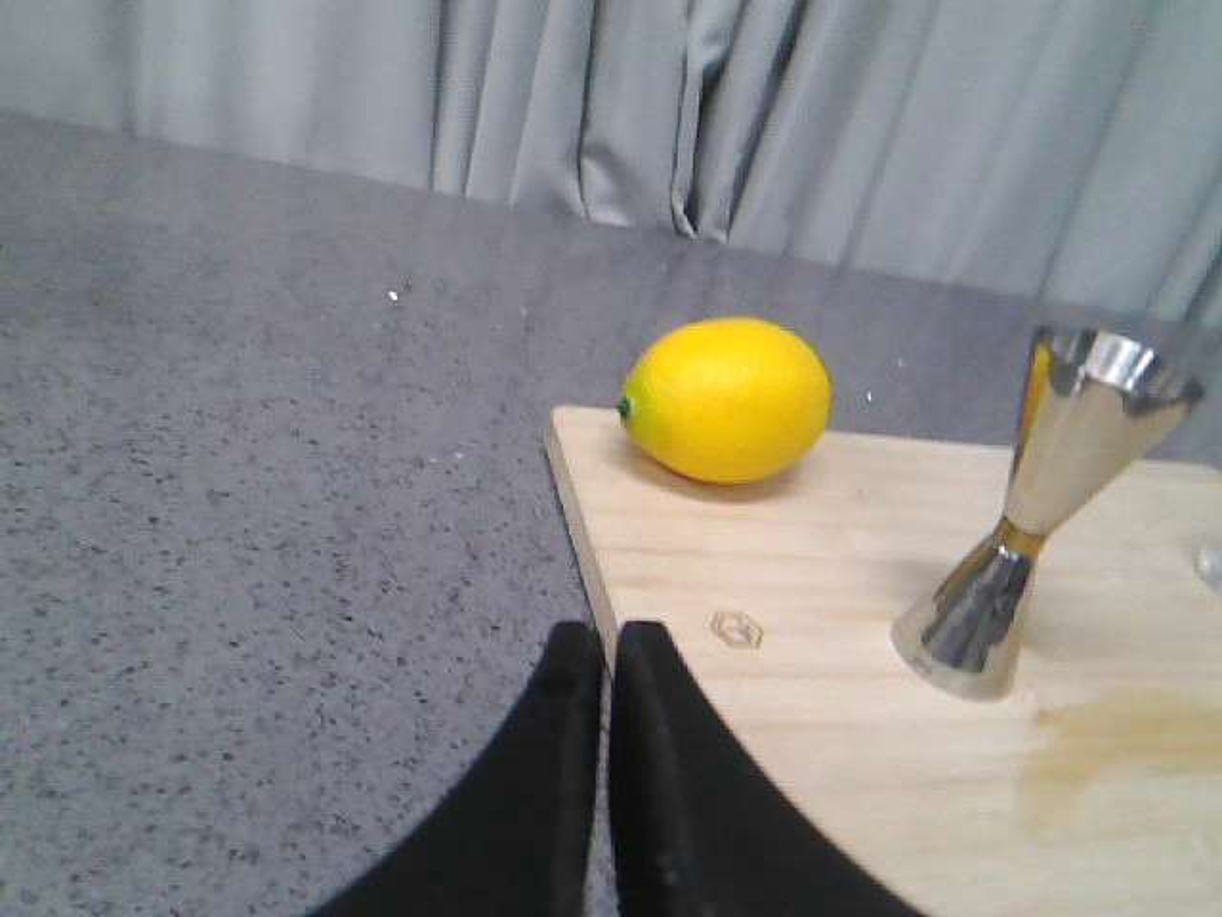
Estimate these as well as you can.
<question>width of the lemon?</question>
<answer>0.082 metres</answer>
